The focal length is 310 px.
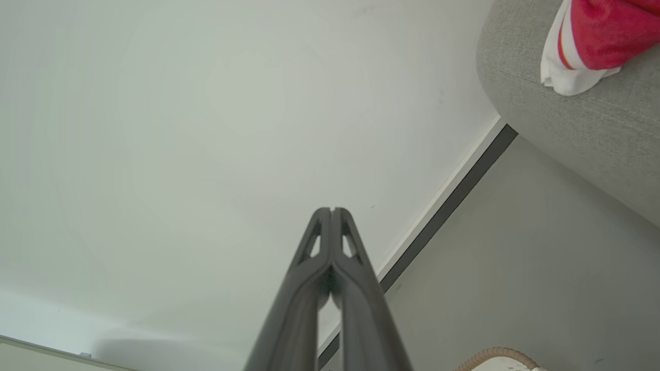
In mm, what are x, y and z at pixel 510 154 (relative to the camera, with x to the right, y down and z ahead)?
(405, -70, 686)

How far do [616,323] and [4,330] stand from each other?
1.502 metres

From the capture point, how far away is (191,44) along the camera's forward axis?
0.558 m

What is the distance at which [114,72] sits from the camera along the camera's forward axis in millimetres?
569

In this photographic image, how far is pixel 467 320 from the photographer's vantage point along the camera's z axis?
2.027 feet

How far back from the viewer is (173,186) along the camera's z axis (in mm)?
694

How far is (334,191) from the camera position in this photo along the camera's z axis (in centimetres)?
72.8

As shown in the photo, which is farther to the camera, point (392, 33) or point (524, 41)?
point (392, 33)

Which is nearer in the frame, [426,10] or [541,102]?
[541,102]

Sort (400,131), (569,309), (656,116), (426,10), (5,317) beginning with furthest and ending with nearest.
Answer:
1. (5,317)
2. (400,131)
3. (426,10)
4. (569,309)
5. (656,116)

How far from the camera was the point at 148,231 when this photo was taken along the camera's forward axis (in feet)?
2.463

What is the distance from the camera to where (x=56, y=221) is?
0.713 m

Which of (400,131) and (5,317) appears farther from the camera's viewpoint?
(5,317)

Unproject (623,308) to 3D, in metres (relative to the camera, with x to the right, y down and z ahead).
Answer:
(0.400, 0.167, 0.388)

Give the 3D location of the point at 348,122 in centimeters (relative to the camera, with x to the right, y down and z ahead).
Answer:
(3.6, -13.3, 64.8)

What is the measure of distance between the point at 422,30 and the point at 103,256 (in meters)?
0.910

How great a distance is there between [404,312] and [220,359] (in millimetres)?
669

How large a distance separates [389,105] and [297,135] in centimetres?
20.1

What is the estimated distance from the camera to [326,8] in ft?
1.785

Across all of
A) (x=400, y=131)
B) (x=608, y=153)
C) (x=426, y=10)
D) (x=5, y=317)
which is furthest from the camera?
(x=5, y=317)

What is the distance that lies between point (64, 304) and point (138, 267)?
0.958 ft

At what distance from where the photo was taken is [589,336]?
412 millimetres

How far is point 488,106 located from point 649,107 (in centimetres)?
51.4
